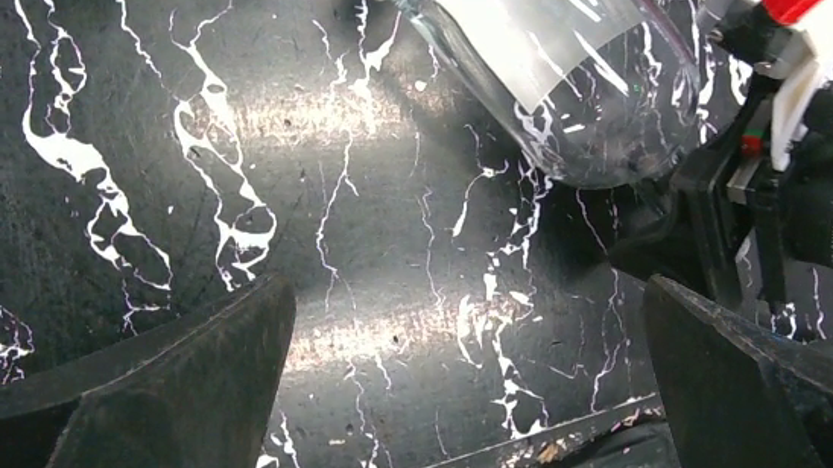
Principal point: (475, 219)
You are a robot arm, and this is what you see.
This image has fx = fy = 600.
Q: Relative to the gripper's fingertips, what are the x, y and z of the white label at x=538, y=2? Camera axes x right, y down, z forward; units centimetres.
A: (2.7, -10.3, 8.4)
